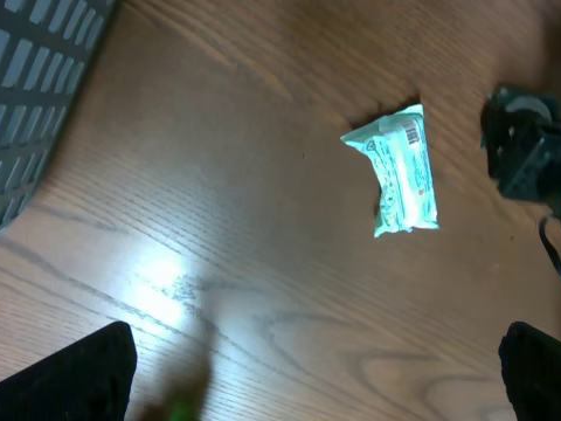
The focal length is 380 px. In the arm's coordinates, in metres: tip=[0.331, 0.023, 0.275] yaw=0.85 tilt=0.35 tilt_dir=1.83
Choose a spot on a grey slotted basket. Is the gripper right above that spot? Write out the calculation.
Grey slotted basket: at (16, 45)
Where the gripper would land: (255, 196)
Offset right in the image ~ -0.125 m
Offset up in the image ~ 0.099 m
Image right, in the arm's axes = (cos(yaw), sin(yaw)) = (cos(0.85), sin(0.85)) = (0.660, 0.751)
Image up, in the arm's axes = (-sin(yaw), cos(yaw)) = (-0.751, 0.660)
Move = offset right * image right + offset up * image up = -0.125 * (0.660, 0.751) + 0.099 * (-0.751, 0.660) = (-0.157, -0.029) m
Goal = tip + move = (0.331, 0.023) + (-0.157, -0.029) = (0.174, -0.006) m
Length of the move = sqrt((-0.157)**2 + (-0.029)**2) = 0.160 m
Lined up (within 0.02 m)? 0.160 >= 0.02, so no
